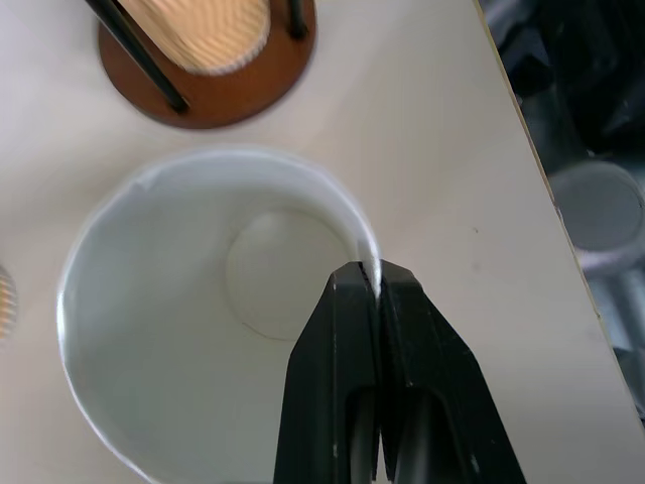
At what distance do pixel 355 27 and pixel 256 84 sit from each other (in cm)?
5.7

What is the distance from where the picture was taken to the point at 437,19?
0.19 meters

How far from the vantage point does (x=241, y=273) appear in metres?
0.15

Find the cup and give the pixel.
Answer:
[181, 333]

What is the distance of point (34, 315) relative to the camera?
181mm

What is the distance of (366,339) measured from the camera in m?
0.07

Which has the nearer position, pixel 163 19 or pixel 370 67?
pixel 163 19

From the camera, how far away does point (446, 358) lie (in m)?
0.06

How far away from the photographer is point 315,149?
18.7 centimetres

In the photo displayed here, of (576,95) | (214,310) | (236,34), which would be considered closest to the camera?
(214,310)

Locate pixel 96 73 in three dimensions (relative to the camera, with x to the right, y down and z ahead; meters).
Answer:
(-0.115, -0.087, 0.200)

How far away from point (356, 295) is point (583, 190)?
0.29 metres

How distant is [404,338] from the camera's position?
6.5 centimetres

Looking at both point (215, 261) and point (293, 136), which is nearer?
point (215, 261)

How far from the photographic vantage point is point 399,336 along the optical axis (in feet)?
0.21

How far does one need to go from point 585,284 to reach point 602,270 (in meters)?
0.18

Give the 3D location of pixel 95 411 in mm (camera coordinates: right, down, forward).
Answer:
(-46, 34, 80)
